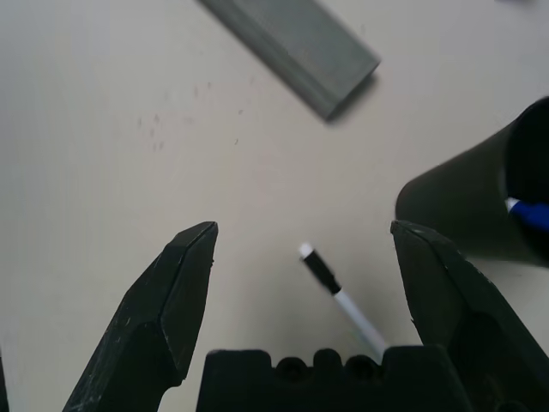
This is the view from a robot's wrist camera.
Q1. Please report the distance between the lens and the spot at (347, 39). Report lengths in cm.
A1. 25.2 centimetres

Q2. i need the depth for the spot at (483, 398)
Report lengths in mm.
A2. 73 millimetres

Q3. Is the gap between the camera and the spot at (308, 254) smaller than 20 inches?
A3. yep

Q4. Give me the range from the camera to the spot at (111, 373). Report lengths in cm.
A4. 6.3 centimetres

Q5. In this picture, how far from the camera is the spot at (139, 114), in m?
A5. 0.246 metres

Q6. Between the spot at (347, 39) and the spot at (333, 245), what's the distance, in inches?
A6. 6.1 inches

